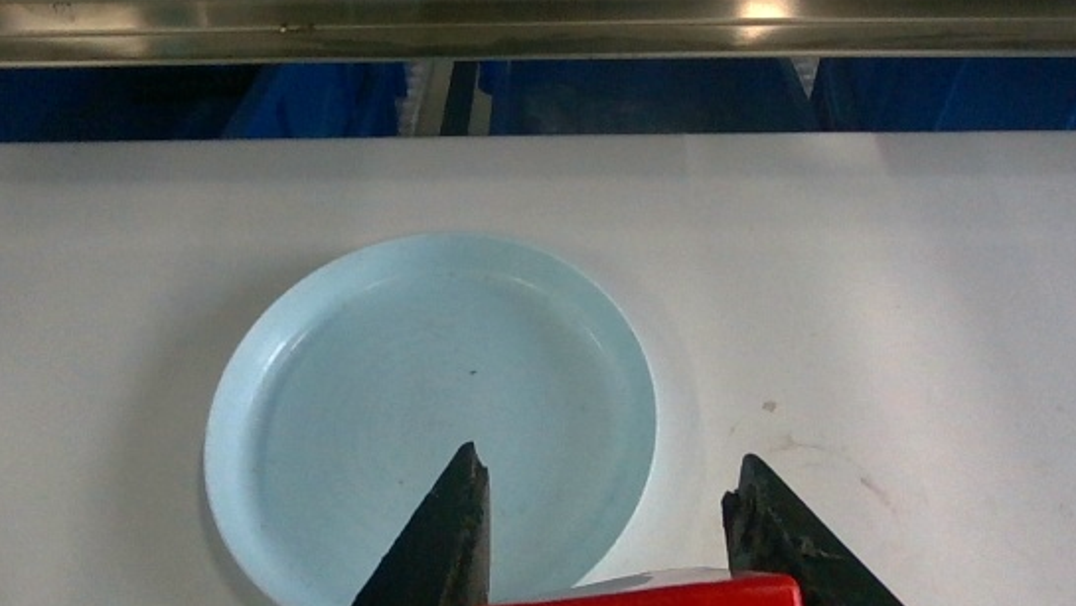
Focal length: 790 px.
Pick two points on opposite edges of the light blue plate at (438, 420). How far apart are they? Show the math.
Physical size ~ 18.3 cm
Endpoints: (205, 456), (652, 388)
Apparent size = sqrt((652 - 205)**2 + (456 - 388)**2) = 452 px
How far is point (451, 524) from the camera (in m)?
0.080
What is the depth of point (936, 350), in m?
0.364
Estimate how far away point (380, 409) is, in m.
0.344
